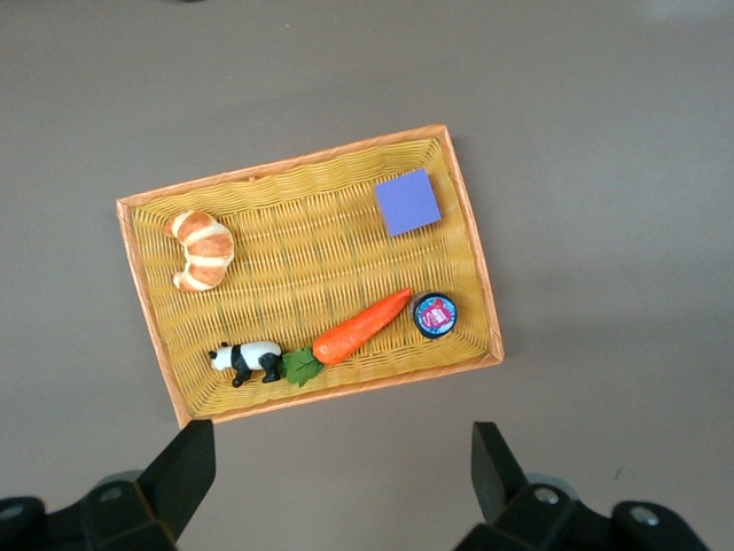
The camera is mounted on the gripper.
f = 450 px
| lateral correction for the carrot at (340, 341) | 0.027 meters to the left |
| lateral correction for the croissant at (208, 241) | 0.181 meters to the left |
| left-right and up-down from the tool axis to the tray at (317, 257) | 0.059 meters to the left and 0.055 meters up |
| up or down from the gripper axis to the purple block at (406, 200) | up |
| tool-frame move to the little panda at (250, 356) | 0.138 meters to the left, 0.064 meters down and 0.376 meters forward |
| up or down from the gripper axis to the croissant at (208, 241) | up |
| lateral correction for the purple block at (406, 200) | 0.050 meters to the right |
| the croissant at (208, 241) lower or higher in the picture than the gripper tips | higher |
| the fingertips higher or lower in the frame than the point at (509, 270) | lower |
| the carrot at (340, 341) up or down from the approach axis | down |
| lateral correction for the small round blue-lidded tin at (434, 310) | 0.079 meters to the right |
